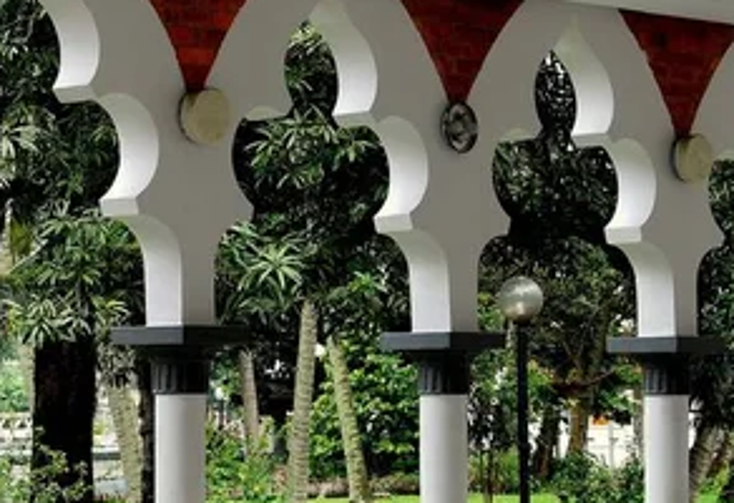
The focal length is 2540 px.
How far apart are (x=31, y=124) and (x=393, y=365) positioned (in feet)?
48.2

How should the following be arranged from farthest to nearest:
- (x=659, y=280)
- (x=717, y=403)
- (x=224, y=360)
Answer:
(x=224, y=360), (x=717, y=403), (x=659, y=280)

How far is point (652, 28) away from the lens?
64.9 feet

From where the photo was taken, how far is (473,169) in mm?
18464

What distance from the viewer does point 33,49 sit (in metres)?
23.3

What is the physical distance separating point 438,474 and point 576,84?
3.36 meters

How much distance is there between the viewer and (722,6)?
62.9ft

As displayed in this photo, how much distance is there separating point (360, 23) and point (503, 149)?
26.5 ft

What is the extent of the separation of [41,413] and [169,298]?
9.26 metres

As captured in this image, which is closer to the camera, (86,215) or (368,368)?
(86,215)

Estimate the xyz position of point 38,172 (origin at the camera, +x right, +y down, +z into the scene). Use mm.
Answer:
(-3033, -733, 23446)

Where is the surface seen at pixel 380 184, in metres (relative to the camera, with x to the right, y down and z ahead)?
(0.13, -0.63, 24.21)

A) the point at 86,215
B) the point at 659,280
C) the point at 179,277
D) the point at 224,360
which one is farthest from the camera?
the point at 224,360

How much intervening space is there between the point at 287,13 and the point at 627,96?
3.48 meters

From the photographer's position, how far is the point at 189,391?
16511 mm

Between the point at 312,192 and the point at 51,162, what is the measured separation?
8.66ft

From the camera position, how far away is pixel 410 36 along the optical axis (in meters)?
17.9

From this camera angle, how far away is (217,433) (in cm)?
2781

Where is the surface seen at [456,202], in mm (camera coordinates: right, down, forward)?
(639, -352, 18286)

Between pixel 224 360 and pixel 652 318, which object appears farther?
pixel 224 360

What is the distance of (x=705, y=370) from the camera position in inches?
1105

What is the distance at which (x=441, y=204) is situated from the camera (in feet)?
59.6

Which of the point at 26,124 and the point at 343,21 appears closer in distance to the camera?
the point at 343,21
